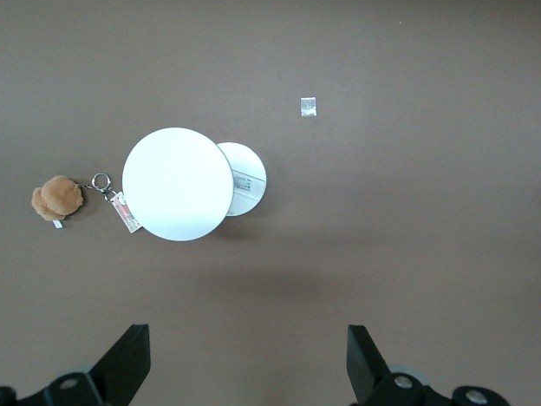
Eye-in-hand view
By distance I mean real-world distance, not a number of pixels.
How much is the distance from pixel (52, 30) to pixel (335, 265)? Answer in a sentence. The actual distance between pixel (52, 30) and pixel (335, 265) is close to 60.5cm.
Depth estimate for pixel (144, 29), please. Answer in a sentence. The scene depth at pixel (144, 29) is 53.8cm.
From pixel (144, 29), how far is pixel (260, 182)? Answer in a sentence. A string stretched from pixel (144, 29) to pixel (260, 182) would measure 31.0cm.
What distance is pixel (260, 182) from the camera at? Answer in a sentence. The z-distance from the camera to pixel (260, 182) is 53.5cm.
